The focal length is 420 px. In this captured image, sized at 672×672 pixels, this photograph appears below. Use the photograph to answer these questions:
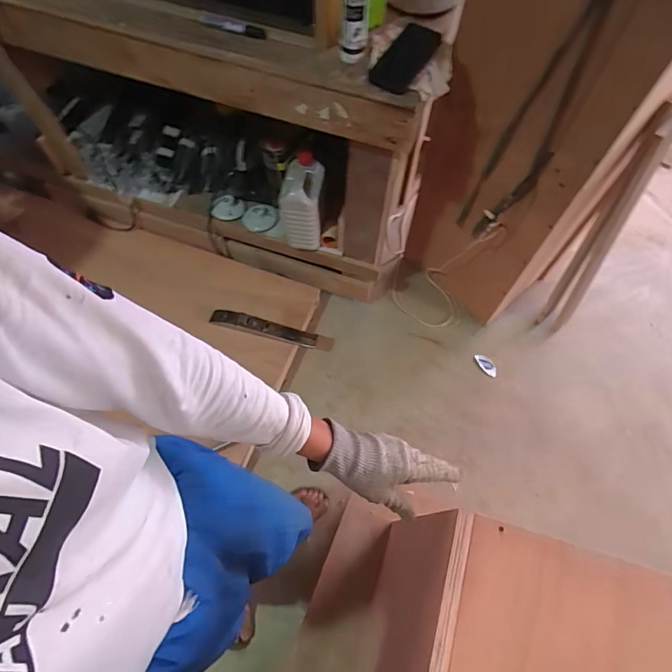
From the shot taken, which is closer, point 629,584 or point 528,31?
point 629,584

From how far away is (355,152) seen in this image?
1.01 meters

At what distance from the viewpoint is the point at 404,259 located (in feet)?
5.15

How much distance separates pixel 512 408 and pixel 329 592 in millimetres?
791

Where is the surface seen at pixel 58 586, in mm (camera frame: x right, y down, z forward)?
(-165, 150, 252)

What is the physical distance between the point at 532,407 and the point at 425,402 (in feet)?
1.17

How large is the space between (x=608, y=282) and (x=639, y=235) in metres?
0.25

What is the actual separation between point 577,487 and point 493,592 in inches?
37.58

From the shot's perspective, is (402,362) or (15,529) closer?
(15,529)

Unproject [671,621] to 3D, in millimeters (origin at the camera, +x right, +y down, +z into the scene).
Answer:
(372, 317, 445)

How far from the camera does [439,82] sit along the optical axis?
814mm

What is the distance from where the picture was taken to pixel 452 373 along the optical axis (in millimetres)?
1414

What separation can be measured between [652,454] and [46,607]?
5.055 feet

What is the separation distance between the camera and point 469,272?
1350 mm

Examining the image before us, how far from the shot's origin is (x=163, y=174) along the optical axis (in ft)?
4.53

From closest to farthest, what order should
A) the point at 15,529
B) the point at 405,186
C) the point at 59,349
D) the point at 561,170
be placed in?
the point at 15,529 < the point at 59,349 < the point at 561,170 < the point at 405,186

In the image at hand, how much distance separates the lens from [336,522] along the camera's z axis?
1191mm

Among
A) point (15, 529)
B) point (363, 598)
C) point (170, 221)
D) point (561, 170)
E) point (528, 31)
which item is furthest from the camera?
point (170, 221)

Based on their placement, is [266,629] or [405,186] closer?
[266,629]

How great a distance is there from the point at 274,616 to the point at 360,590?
271mm

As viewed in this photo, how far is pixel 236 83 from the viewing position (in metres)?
0.89

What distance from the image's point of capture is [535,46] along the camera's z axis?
78.8 centimetres

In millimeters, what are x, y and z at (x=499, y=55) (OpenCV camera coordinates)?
(329, -559, 839)
